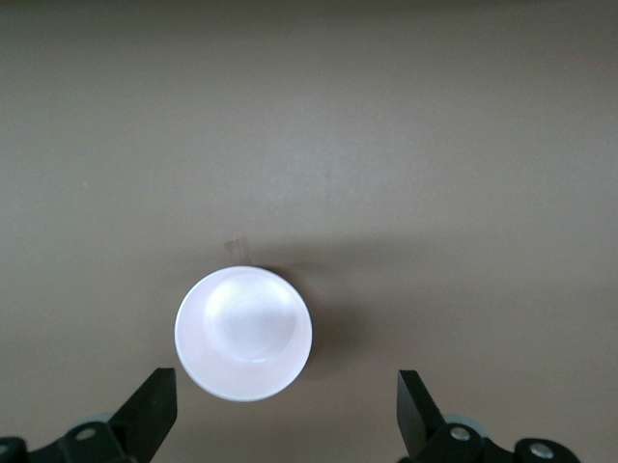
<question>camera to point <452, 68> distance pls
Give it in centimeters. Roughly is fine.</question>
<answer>I'd estimate 35 cm.</answer>
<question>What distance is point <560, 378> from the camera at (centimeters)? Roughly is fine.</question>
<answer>That's 37 cm.</answer>
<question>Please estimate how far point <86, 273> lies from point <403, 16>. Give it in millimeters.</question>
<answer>About 389 mm, straight-line.</answer>
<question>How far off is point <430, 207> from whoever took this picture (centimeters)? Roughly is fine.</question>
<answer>It's about 36 cm away.</answer>
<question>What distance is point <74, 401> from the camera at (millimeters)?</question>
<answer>I'd say 369 mm.</answer>
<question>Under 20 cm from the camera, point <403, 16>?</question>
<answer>No</answer>
